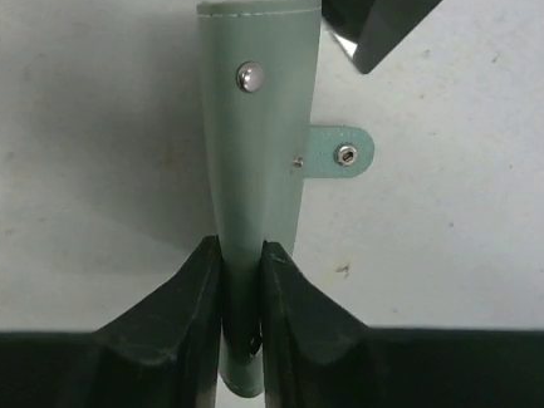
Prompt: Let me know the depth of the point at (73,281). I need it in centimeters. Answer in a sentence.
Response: The point at (73,281) has a depth from the camera of 18.2 centimeters.

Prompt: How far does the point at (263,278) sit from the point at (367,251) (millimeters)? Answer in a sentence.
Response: Going straight from the point at (367,251) to the point at (263,278) covers 126 millimeters.

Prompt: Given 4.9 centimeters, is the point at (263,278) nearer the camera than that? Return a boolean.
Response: False

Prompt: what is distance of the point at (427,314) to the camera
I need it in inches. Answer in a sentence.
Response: From the lens, the point at (427,314) is about 10.7 inches away.

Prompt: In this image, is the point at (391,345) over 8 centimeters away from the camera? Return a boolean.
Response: False

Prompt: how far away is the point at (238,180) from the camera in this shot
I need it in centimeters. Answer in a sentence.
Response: Looking through the camera, the point at (238,180) is about 11.9 centimeters away.

